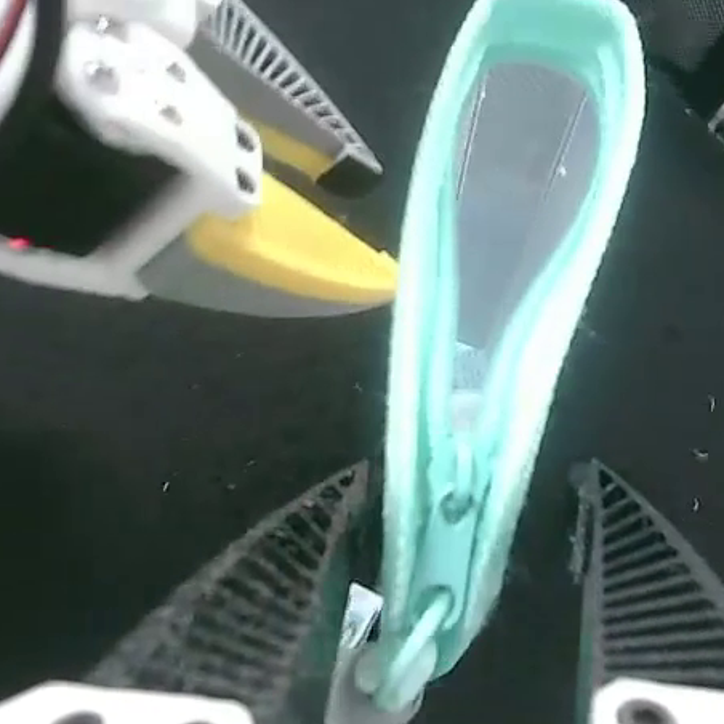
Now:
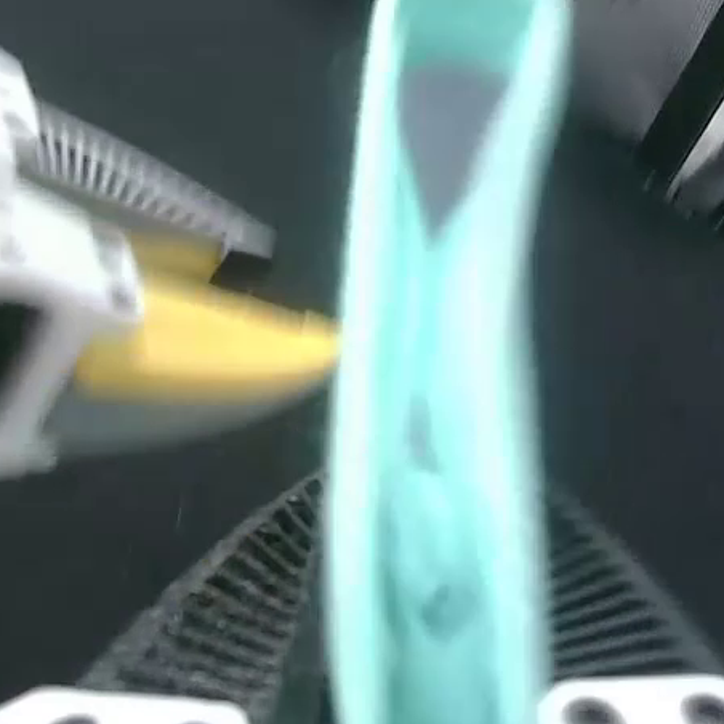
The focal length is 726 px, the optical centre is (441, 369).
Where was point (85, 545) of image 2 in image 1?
[156, 358]
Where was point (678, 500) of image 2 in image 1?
[643, 392]
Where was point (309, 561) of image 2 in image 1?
on the gripper
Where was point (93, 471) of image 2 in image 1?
[163, 301]
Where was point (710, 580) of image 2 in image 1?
[660, 458]
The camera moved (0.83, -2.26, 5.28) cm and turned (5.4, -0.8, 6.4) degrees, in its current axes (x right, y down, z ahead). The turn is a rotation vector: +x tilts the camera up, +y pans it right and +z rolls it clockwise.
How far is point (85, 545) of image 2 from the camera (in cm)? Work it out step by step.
Match in image 1: (156, 358)
Lens distortion: small
With the camera's turn undone = (156, 358) rotated by (-5.4, 0.8, -6.4) degrees = (171, 458)
Parallax in y = 458 - 545 = -87 px
Pixels from centre = 458 - 369 = 89 px
Depth = (focal length · move down - pixels from centre · move ahead) / parallax = (726 · (-2.26) - 89 · 5.28) / (-87) = (-1640.76 - 469.92) / (-87) = -2110.68 / (-87) = 24.3 cm
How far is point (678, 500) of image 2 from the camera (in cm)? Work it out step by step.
Match in image 1: (643, 392)
Lens distortion: small
With the camera's turn undone = (643, 392) rotated by (-5.4, 0.8, -6.4) degrees = (660, 437)
Parallax in y = 437 - 500 = -63 px
Pixels from centre = 437 - 369 = 68 px
Depth = (focal length · move down - pixels from centre · move ahead) / parallax = (726 · (-2.26) - 68 · 5.28) / (-63) = (-1640.76 - 359.04) / (-63) = -1999.8 / (-63) = 31.7 cm
